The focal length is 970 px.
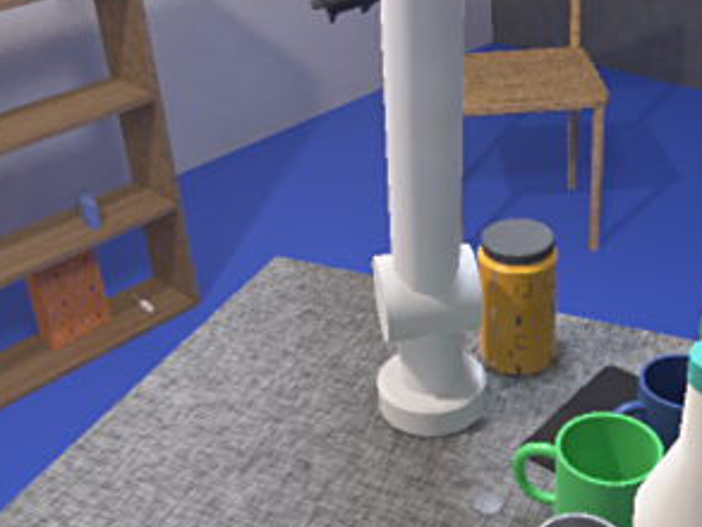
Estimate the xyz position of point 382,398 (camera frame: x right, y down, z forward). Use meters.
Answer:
(0.031, 0.131, 0.944)

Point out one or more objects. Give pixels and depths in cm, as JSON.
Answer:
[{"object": "mug", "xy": [602, 458], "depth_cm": 82.0}]

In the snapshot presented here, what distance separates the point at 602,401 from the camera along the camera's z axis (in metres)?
0.936

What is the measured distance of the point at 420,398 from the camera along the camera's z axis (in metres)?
0.923

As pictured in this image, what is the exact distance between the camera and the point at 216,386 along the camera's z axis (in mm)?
1025

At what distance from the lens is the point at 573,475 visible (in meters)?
0.745

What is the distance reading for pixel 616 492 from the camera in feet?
2.404

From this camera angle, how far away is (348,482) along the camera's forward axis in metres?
0.887

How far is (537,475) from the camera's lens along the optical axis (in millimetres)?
872

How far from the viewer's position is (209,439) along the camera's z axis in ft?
3.134
